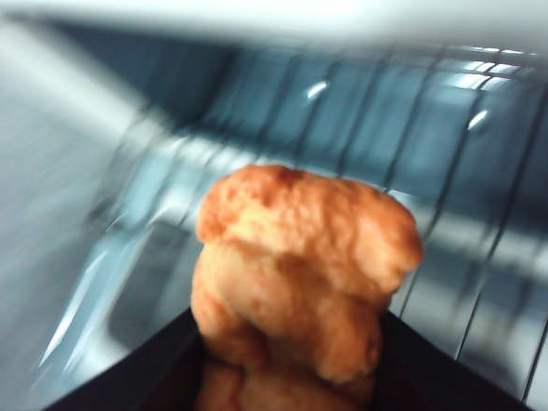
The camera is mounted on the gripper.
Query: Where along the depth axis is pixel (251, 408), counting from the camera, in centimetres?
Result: 9.1 cm
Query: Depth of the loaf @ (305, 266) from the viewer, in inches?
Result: 3.6 in
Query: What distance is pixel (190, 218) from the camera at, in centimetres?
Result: 31.6 cm
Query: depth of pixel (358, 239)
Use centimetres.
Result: 9.5 cm
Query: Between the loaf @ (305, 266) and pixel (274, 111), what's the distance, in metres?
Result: 0.221 m
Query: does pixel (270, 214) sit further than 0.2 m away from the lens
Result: no
